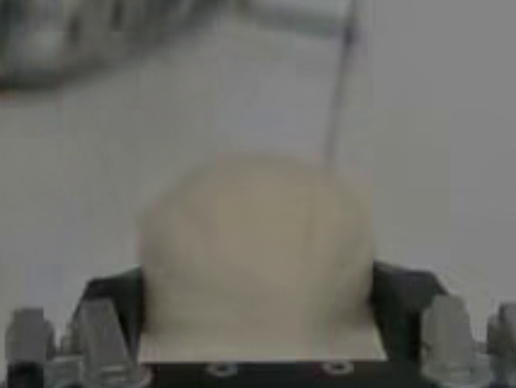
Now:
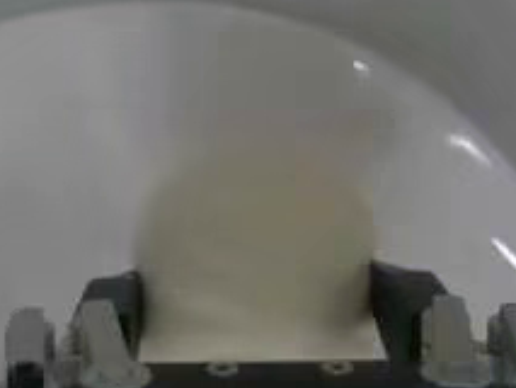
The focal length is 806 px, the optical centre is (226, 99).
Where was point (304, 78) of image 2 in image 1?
out of view
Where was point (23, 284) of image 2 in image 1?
out of view
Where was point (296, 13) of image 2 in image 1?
out of view
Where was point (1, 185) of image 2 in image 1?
out of view
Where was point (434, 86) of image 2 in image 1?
out of view
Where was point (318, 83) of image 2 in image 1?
out of view
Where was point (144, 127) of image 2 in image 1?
out of view
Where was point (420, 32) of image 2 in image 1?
out of view
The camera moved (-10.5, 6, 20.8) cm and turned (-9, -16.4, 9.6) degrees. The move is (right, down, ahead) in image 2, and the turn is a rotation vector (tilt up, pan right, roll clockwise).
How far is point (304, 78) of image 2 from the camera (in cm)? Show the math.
Same point in image 1: out of view, so can't triangulate
Estimated depth ≈ 25.6 cm
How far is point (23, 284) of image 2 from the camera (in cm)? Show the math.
Same point in image 1: out of view, so can't triangulate
Estimated depth ≈ 25.4 cm
